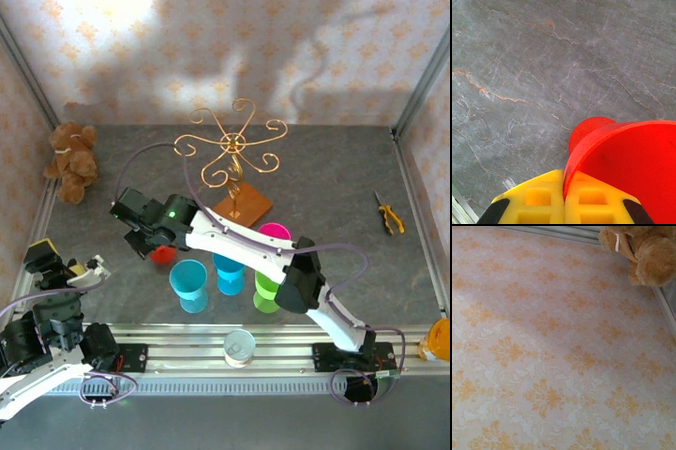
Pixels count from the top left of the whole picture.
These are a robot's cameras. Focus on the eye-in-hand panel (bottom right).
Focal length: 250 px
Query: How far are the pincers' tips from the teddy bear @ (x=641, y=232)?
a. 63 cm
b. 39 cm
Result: b. 39 cm
